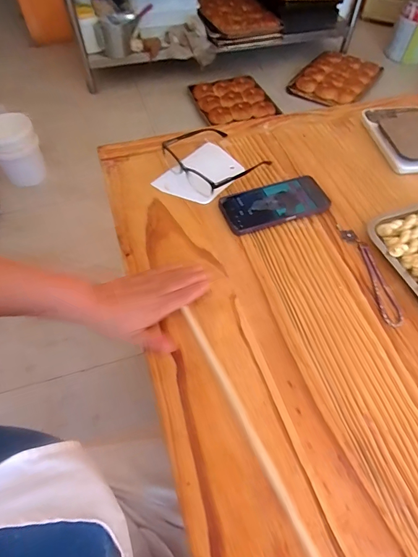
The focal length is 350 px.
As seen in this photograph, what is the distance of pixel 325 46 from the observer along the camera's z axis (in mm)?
1945

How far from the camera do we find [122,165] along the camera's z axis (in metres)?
0.61

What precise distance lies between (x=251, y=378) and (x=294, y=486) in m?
0.11

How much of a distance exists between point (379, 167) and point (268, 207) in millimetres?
230

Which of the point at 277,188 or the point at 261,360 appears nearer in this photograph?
the point at 261,360

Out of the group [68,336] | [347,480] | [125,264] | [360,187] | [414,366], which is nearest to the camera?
[347,480]

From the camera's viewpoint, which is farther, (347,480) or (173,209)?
(173,209)

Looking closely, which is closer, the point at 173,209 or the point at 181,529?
the point at 181,529

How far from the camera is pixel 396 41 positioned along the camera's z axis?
6.010 feet

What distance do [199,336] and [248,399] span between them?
0.300ft

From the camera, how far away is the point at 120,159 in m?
0.62

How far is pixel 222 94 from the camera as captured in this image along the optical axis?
1.89 metres

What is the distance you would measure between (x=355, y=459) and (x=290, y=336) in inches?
5.63

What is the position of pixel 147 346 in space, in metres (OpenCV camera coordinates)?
(-0.071, 0.079, 0.404)

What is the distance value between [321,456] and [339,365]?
103 millimetres

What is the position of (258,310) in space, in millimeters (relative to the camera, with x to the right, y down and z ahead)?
(62, 41, 443)

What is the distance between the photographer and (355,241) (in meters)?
0.50

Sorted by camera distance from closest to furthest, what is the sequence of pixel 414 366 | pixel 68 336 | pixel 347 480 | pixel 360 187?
1. pixel 347 480
2. pixel 414 366
3. pixel 360 187
4. pixel 68 336

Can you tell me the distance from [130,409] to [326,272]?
770mm

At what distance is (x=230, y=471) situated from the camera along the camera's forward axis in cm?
34.2

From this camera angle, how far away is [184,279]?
448 mm

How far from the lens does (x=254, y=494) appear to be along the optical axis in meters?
0.33

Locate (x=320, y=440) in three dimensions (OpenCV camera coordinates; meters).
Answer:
(0.115, 0.168, 0.362)
